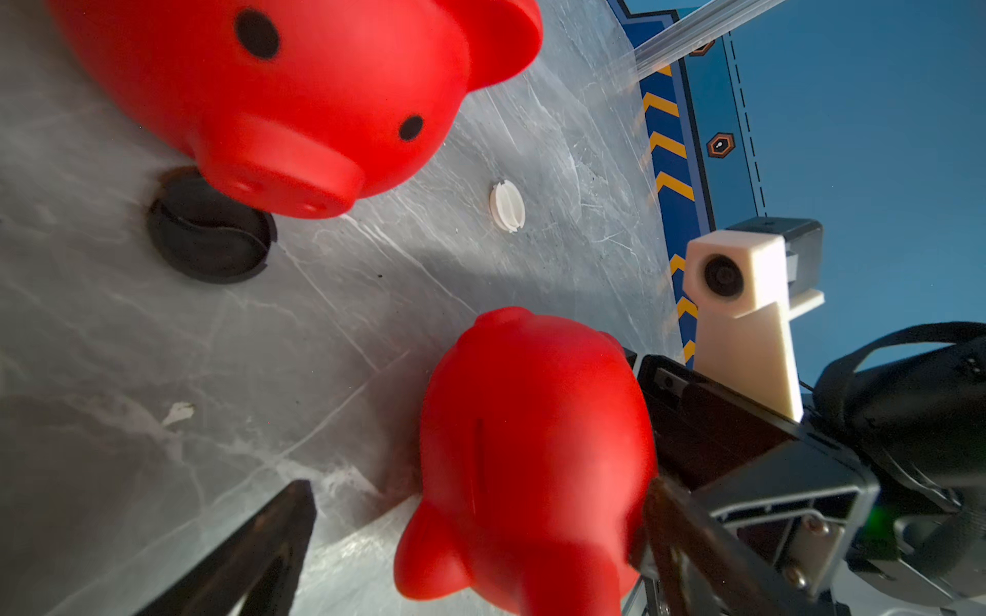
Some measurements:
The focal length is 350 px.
How far are the fingers' ends from the red piggy bank at x=539, y=465? Give it in mm. Format: JSON
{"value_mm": 25}

